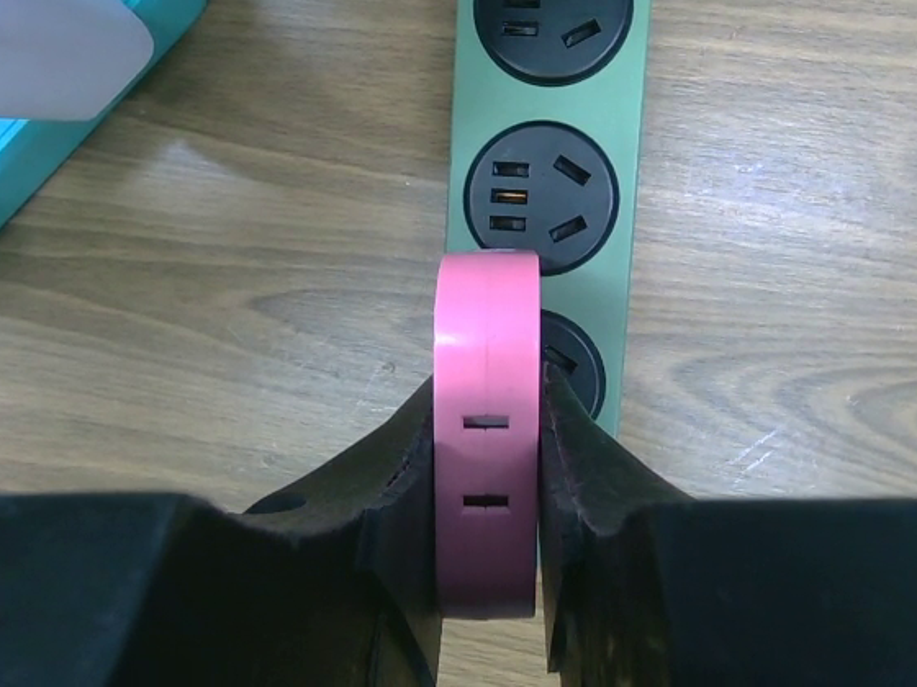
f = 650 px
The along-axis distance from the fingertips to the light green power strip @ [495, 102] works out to 5.1 cm.
